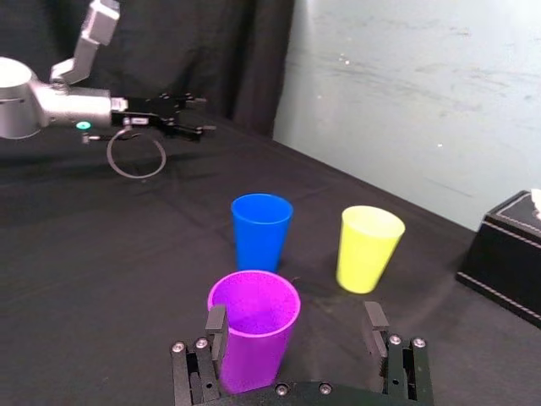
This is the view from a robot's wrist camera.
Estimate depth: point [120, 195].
About 0.506 meters
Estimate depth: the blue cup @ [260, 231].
About 0.329 meters
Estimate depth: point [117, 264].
About 0.373 meters
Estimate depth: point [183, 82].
About 0.923 meters
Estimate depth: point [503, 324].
About 0.349 meters
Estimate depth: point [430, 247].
About 0.467 meters
